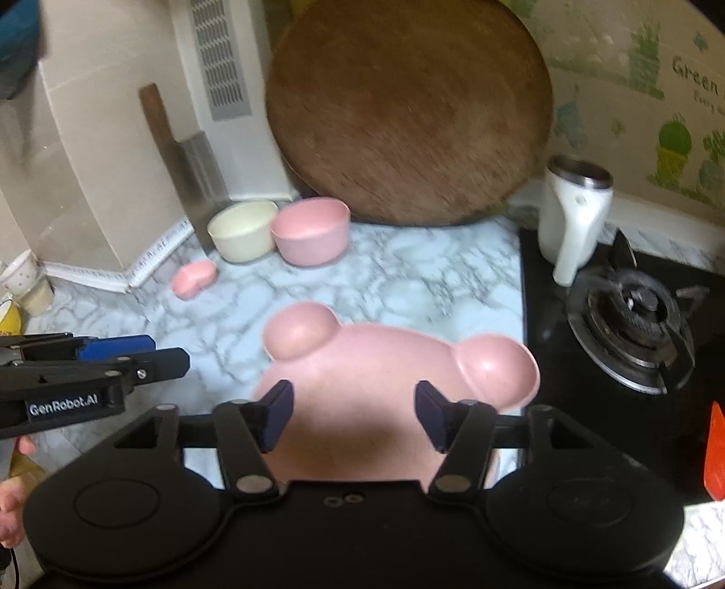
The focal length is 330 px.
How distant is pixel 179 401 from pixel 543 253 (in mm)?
497

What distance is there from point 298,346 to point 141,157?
1.197 feet

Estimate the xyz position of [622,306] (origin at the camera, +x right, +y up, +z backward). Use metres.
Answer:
(0.296, 0.002, -0.286)

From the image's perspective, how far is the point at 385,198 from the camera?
482 mm

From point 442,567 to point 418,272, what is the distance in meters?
0.41

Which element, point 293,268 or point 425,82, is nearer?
point 425,82

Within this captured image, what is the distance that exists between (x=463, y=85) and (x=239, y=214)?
39.6cm

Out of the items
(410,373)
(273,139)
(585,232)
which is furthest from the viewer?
(273,139)

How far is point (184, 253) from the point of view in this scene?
1.622ft

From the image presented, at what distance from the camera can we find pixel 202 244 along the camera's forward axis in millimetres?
519

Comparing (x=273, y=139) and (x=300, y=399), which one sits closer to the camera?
(x=300, y=399)

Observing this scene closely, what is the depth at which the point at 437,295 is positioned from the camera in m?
0.40

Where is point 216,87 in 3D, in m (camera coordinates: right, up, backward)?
(-0.215, 0.346, -0.413)

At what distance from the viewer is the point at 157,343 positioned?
1.313 ft

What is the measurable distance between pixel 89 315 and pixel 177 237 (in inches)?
9.13

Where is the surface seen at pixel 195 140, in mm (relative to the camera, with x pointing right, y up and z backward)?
(-252, 269, -448)

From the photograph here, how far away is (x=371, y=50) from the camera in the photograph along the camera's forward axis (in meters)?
0.32

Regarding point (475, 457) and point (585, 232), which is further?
point (585, 232)

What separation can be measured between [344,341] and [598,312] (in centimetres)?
29.9

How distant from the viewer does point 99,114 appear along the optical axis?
0.946 feet

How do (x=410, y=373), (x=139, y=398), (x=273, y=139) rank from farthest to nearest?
(x=273, y=139) > (x=139, y=398) > (x=410, y=373)

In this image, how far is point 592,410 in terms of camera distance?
253 mm

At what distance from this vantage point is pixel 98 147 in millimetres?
307
